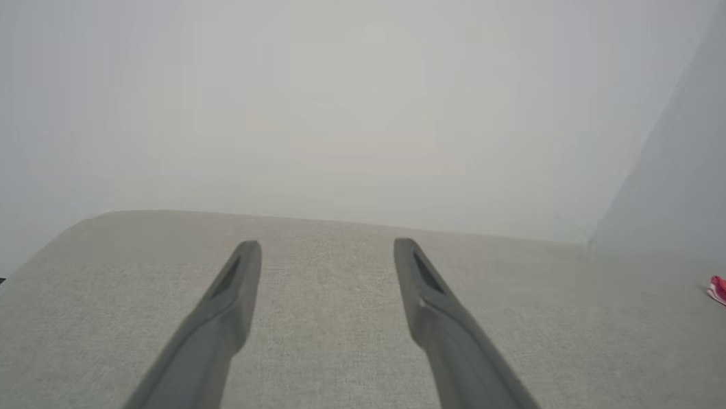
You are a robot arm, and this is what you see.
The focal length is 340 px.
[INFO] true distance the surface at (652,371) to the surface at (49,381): 18.2 inches.
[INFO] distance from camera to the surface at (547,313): 12.8 inches.
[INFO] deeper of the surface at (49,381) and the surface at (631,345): The surface at (631,345).
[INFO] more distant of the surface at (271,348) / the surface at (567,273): The surface at (567,273).
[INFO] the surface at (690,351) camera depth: 12.3 inches.
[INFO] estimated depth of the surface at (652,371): 11.3 inches.
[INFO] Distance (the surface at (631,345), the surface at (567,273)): 3.5 inches.
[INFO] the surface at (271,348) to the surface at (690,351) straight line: 14.5 inches.
